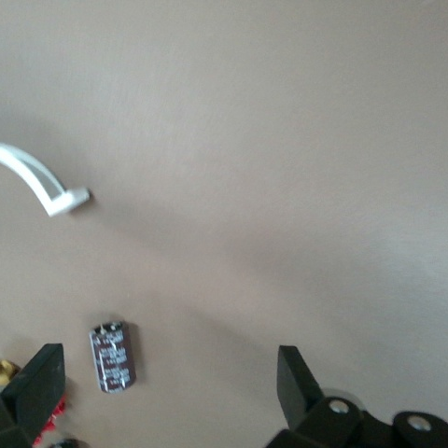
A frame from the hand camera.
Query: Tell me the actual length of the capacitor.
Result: around 5.3 cm
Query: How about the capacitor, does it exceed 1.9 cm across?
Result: yep
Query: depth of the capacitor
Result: around 27.7 cm
